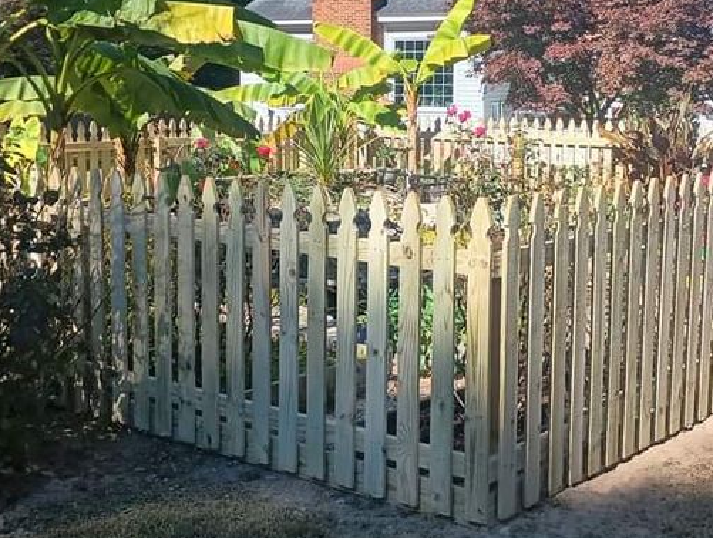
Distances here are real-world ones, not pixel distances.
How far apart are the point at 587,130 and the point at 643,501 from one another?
10502mm

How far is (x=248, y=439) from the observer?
559 cm

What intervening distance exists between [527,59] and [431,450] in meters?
17.0

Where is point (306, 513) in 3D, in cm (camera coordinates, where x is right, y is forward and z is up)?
(-21, 499, -101)

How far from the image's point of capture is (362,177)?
1163 centimetres

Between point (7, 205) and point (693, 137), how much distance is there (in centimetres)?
684

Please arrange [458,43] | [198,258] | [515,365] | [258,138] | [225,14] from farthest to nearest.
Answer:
1. [458,43]
2. [258,138]
3. [225,14]
4. [198,258]
5. [515,365]

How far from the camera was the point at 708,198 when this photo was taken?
6.15m

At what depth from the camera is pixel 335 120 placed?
12235 mm

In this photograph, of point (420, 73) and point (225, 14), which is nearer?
point (225, 14)

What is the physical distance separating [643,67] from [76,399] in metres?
15.4

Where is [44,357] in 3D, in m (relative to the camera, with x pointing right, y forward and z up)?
(-1.39, 5.39, -0.40)

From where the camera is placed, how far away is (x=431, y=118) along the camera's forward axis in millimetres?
29600

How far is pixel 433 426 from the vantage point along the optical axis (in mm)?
4937

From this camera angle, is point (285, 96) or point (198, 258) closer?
point (198, 258)

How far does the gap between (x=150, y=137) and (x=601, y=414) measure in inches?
365

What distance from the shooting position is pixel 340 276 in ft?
16.7

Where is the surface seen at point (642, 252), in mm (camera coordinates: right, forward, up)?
(1344, 5667, 77)

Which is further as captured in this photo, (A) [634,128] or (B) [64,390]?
(A) [634,128]

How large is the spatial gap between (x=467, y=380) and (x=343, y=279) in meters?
0.70

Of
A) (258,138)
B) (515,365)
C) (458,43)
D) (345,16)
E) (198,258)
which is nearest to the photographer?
(515,365)

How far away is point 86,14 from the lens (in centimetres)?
855

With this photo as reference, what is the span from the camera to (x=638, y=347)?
574 centimetres
